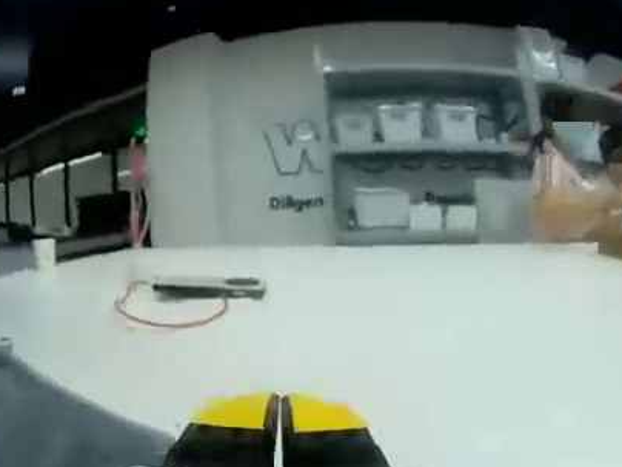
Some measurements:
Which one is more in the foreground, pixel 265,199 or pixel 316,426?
Pixel 316,426.

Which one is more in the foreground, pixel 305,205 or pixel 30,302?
Pixel 30,302.

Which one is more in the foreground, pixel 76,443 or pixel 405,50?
Pixel 76,443.

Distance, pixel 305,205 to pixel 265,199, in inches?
About 12.1 in.

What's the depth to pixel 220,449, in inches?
About 2.7 in.

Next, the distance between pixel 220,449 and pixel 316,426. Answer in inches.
About 1.1 in.

